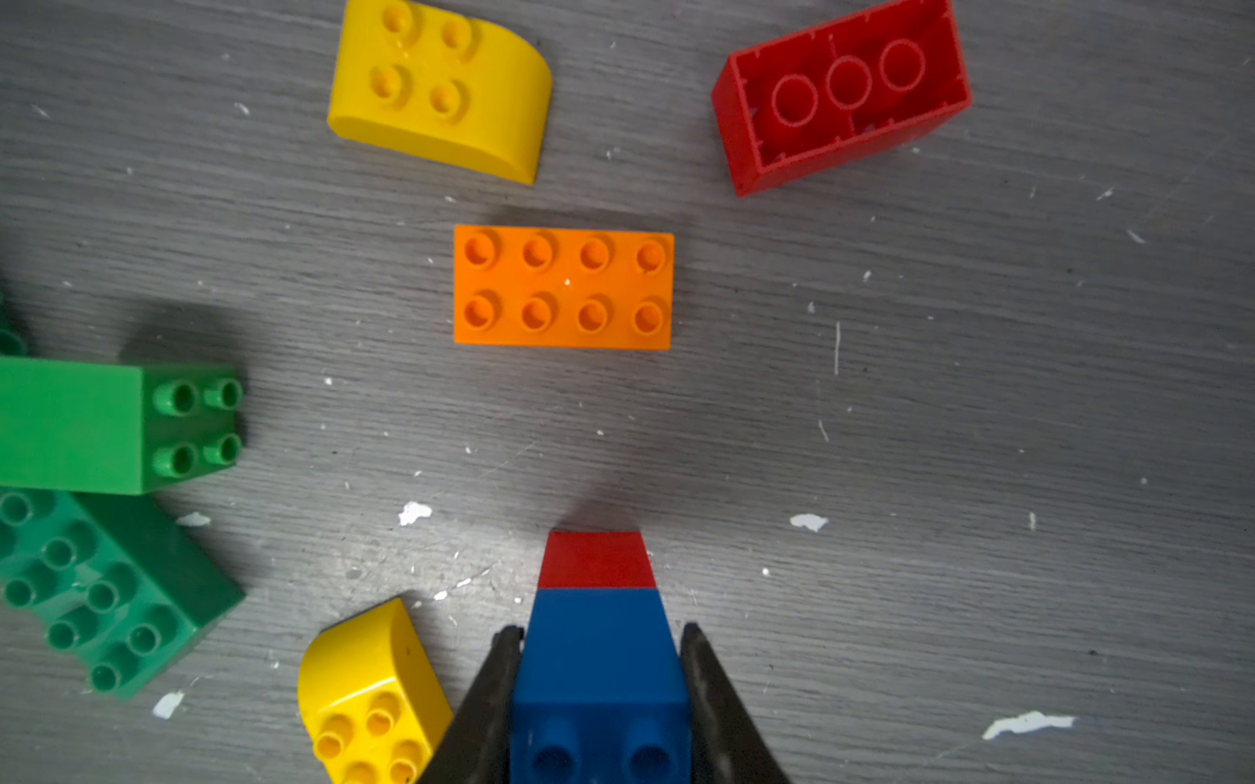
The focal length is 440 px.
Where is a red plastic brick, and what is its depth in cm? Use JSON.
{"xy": [596, 560], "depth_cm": 12.4}
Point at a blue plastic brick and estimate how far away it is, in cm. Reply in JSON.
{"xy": [602, 651], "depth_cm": 8.5}
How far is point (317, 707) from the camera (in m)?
0.130
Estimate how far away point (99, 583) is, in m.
0.124
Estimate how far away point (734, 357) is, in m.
0.144
